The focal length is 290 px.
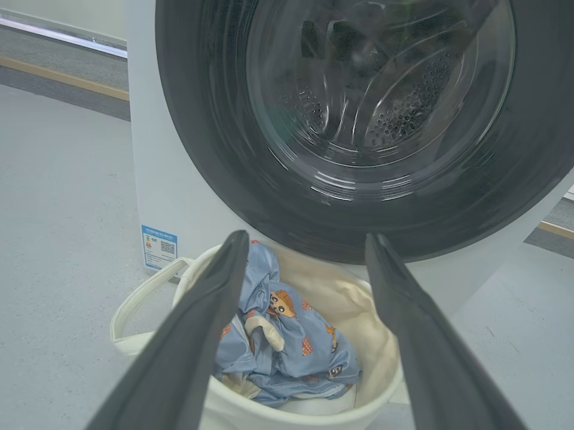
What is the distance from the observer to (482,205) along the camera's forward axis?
34.0cm

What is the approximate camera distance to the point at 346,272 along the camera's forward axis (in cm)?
47.5

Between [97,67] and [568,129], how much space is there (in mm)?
1438

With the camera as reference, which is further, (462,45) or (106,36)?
(106,36)

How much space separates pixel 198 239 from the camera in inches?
20.78

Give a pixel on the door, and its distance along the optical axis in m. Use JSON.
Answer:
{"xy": [394, 119], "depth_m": 0.379}

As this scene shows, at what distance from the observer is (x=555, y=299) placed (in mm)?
839

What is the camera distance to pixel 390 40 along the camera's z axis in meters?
0.327

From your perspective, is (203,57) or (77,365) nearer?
(203,57)

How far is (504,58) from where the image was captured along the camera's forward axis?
11.13 inches

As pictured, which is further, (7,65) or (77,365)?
(7,65)

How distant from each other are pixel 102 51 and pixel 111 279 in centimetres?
97.7

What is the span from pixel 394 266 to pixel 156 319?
0.562m

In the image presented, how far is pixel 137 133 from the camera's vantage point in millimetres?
435

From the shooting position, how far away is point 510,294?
81.6cm

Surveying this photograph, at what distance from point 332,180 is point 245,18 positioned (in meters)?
0.228

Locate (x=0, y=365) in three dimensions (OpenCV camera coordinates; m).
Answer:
(-0.427, 0.225, 0.458)

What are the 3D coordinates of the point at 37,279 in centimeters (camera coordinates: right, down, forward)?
(-46.8, 12.1, 58.4)
